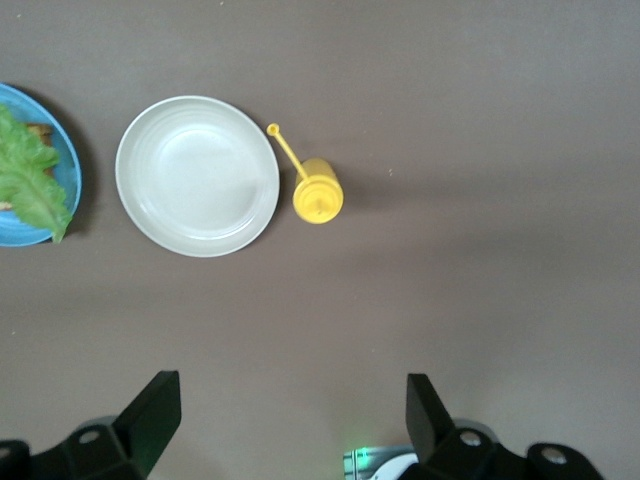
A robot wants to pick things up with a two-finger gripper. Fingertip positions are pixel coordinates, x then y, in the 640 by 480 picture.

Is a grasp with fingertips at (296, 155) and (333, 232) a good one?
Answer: Yes

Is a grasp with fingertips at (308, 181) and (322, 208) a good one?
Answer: No

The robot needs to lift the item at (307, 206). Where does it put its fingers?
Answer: [[285, 207], [347, 176]]

